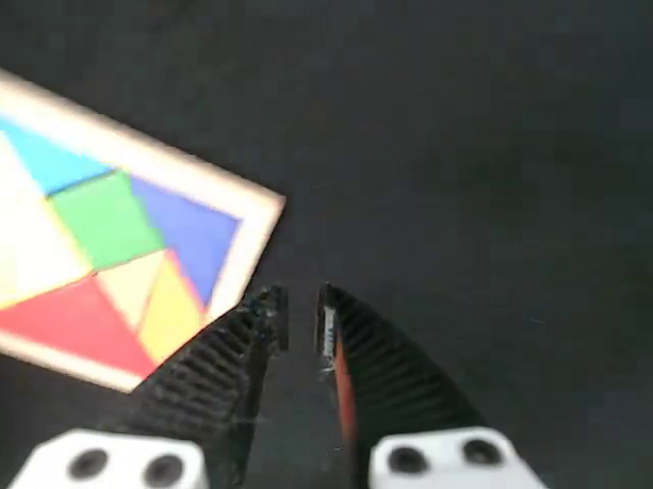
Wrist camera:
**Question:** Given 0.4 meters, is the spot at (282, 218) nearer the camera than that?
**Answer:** Yes

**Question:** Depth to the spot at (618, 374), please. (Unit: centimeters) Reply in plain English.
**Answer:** Looking through the camera, the spot at (618, 374) is about 22.4 centimeters away.

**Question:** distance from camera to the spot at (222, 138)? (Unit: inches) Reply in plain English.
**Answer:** The spot at (222, 138) sits 7.0 inches from the camera.

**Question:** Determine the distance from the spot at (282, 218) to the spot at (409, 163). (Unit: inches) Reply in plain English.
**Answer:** The segment joining the spot at (282, 218) and the spot at (409, 163) has a length of 2.2 inches.

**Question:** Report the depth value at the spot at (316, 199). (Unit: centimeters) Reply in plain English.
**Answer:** The depth of the spot at (316, 199) is 18.7 centimeters.

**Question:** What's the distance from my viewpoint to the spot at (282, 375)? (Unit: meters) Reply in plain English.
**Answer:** Relative to the camera, the spot at (282, 375) sits at a depth of 0.226 meters.

